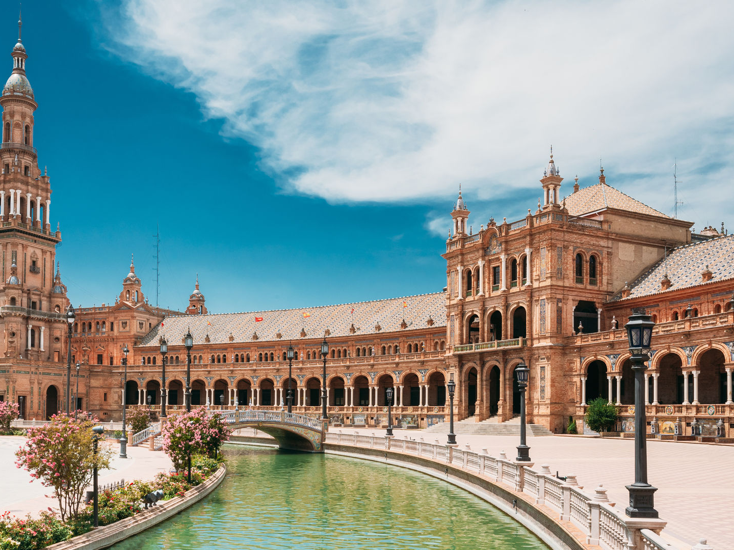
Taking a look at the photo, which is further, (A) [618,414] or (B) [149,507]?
(A) [618,414]

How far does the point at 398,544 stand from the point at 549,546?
4.07 meters

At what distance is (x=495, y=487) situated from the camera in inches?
1103

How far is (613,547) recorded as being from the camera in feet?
50.3

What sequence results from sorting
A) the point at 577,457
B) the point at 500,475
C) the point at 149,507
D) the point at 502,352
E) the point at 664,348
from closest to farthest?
1. the point at 149,507
2. the point at 500,475
3. the point at 577,457
4. the point at 664,348
5. the point at 502,352

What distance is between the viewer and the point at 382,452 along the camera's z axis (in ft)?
150

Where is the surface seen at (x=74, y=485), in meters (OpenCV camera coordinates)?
(-7.10, 5.12, 19.70)

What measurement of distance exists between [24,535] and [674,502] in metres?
15.5

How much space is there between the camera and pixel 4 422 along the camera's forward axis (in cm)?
6627

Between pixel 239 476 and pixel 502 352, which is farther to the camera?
pixel 502 352

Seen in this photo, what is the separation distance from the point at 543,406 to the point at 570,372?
3094mm

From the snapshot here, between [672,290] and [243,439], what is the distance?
107 ft

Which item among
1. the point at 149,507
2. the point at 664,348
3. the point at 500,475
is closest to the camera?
the point at 149,507

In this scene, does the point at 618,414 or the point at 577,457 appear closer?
the point at 577,457

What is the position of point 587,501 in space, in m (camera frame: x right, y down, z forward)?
(4.55, 4.69, 17.33)

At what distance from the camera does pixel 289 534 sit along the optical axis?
77.3ft

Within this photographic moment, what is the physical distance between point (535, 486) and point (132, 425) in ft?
119

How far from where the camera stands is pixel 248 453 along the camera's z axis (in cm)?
5283

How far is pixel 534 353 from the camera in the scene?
2378 inches

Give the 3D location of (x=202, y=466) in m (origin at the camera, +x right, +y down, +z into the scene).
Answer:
(-6.56, 7.62, 32.51)

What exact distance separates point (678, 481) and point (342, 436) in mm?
27545

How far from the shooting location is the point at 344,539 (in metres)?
23.1

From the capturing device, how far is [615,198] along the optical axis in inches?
2550
